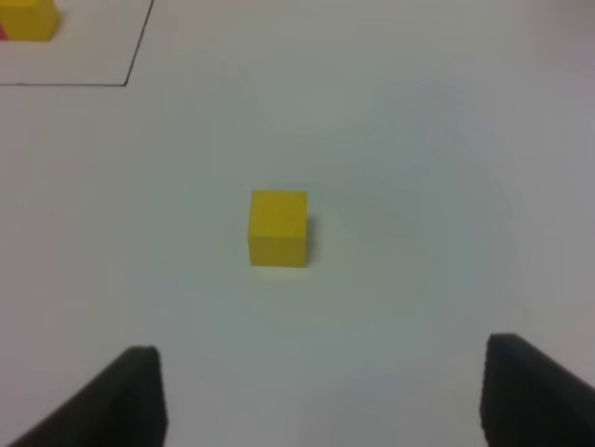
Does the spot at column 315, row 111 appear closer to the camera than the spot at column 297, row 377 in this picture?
No
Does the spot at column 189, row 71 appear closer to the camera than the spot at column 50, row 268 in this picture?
No
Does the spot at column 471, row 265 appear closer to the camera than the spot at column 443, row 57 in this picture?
Yes
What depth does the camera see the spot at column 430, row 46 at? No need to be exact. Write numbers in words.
Fifty-seven centimetres
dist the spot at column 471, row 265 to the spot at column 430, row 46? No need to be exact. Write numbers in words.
Twenty-six centimetres
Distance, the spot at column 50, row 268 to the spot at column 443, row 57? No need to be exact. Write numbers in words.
Forty centimetres
